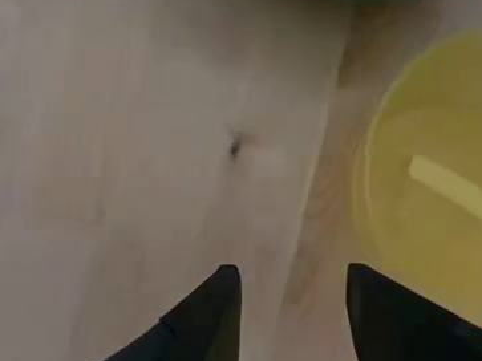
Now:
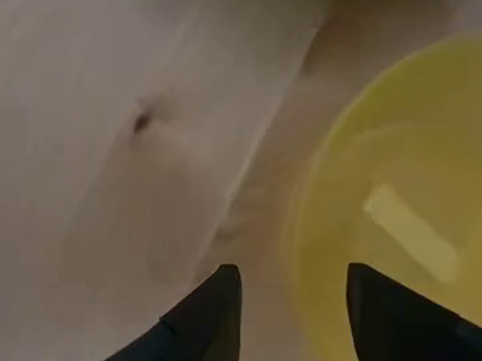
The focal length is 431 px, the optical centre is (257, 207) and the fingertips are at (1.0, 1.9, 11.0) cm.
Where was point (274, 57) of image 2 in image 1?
[314, 79]
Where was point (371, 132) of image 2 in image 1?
[401, 117]
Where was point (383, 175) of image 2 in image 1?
[417, 148]
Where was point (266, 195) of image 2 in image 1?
[333, 182]
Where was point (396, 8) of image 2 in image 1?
[398, 23]
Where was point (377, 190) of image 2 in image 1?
[415, 160]
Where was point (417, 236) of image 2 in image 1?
[455, 187]
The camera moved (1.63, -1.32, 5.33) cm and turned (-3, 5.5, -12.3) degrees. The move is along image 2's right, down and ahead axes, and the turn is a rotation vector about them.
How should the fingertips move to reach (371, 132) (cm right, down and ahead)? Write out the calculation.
In image 1: (401, 117)
Lens distortion: small
With the camera's turn undone = (401, 117) rotated by (3, -5.5, 12.3) degrees = (376, 124)
Parallax in y = 124 − 132 = -8 px, too small to triangulate
Depth by eye ≈ 15.9 cm
Right of the camera = (x − centre x) × depth / focal length = (371 − 257) × 15.9 / 431 = 4.2 cm
Down from the camera = (y − centre y) × depth / focal length = (132 − 207) × 15.9 / 431 = -2.8 cm
Offset = (right, down, depth) − fingertips = (4.2, -2.8, 15.9) − (1.0, 1.9, 11.0) = (3.2, -4.7, 4.9) cm
Between the fingers? no
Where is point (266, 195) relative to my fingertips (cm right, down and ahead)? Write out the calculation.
In image 1: (333, 182)
Lens distortion: small
With the camera's turn undone = (333, 182) rotated by (3, -5.5, 12.3) degrees = (297, 172)
Parallax in x = 297 − 266 = 31 px
Pixels from centre = 297 − 257 = 40 px
Depth = (focal length × move right − pixels from centre × move ahead) / parallax = (431 × 1.63 − 40 × 5.33) / 31 = (702.53 − 213.2) / 31 = 489.33 / 31 = 15.8 cm
Right of the camera = (x − centre x) × depth / focal length = (266 − 257) × 15.8 / 431 = 0.3 cm
Down from the camera = (y − centre y) × depth / focal length = (195 − 207) × 15.8 / 431 = -0.4 cm
Offset = (right, down, depth) − fingertips = (0.3, -0.4, 15.8) − (1.0, 1.9, 11.0) = (-0.7, -2.3, 4.8) cm
Between the fingers? no
